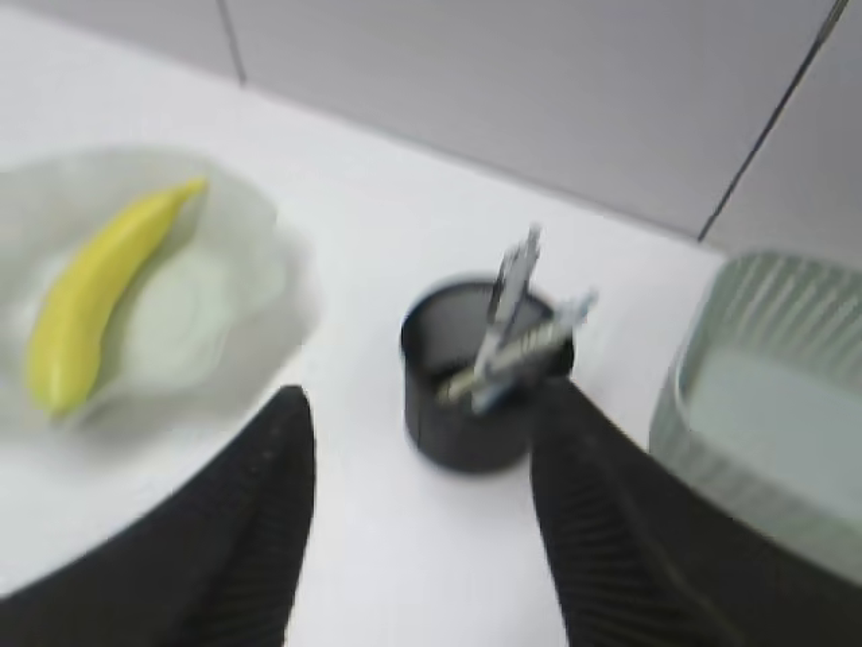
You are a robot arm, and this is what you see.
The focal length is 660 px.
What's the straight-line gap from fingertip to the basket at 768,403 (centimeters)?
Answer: 33.6 centimeters.
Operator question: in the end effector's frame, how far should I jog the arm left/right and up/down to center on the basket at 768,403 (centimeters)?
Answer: 20.4 centimeters right, 14.4 centimeters down.
